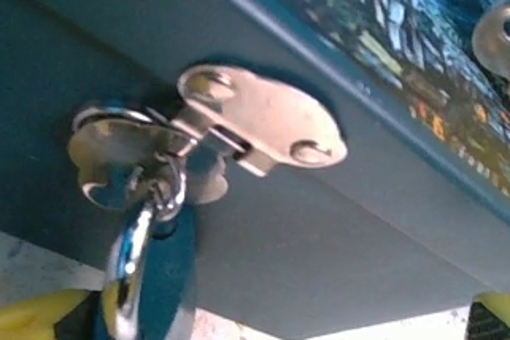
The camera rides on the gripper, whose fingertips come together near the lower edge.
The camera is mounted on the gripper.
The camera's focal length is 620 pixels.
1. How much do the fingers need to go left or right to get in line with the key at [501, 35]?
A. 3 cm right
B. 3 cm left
A.
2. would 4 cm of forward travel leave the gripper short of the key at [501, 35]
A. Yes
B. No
B.
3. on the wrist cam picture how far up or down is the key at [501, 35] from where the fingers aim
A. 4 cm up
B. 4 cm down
A.
